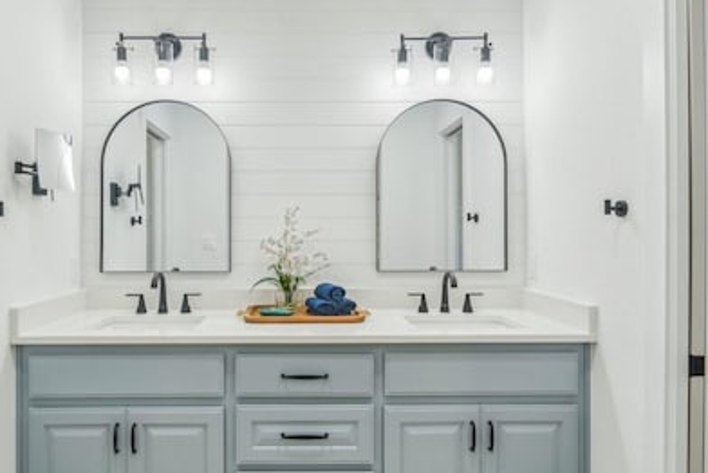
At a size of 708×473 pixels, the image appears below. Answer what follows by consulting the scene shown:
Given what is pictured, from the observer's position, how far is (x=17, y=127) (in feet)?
7.09

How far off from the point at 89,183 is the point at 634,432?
95.9 inches

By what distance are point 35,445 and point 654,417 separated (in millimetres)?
2082

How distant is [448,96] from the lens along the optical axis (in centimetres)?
302

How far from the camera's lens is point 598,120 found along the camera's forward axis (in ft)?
7.56

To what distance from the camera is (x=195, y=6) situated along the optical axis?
2.88m

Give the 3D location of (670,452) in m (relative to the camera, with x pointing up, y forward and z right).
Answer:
(-0.63, 1.92, 0.92)

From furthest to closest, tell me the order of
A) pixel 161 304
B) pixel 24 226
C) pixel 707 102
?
pixel 161 304 > pixel 24 226 > pixel 707 102

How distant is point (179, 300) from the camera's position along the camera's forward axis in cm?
289

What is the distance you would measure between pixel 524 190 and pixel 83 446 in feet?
7.24

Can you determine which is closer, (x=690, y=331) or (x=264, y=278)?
(x=690, y=331)

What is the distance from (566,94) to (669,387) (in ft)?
3.99

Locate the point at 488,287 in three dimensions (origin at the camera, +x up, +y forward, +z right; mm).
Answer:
(-243, 3033, 631)

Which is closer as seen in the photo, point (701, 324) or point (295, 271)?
point (701, 324)

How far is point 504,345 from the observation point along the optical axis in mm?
2377

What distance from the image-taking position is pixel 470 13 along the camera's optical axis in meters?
3.00

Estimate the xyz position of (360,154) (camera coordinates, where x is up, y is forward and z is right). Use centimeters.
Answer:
(40, 299, 2)

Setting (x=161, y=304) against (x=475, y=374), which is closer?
(x=475, y=374)

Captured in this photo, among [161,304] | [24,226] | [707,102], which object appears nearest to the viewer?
[707,102]

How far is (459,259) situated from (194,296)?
50.2 inches

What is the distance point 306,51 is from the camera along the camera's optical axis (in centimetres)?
294

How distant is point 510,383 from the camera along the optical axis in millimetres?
2375

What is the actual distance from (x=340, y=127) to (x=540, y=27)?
39.0 inches
